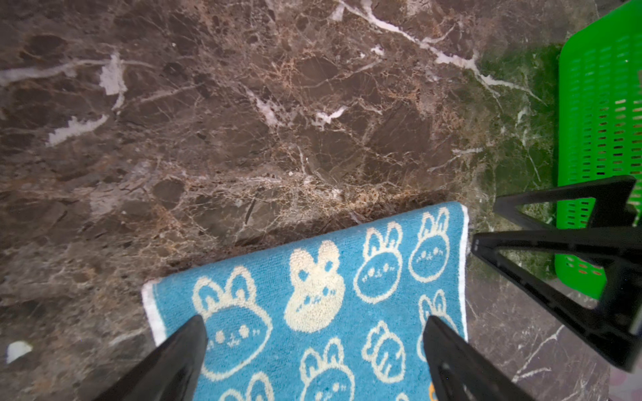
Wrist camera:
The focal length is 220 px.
Let me know the depth of the spot at pixel (467, 269). A rough figure will do. Tell me briefly.
I'd estimate 0.24 metres.
Let me know the depth of the spot at pixel (118, 237). A rough figure will do. Tell me briefly.
I'd estimate 0.13 metres.
Let me know the depth of the spot at pixel (461, 233). A rough figure will do. Tell me briefly.
I'd estimate 0.22 metres.
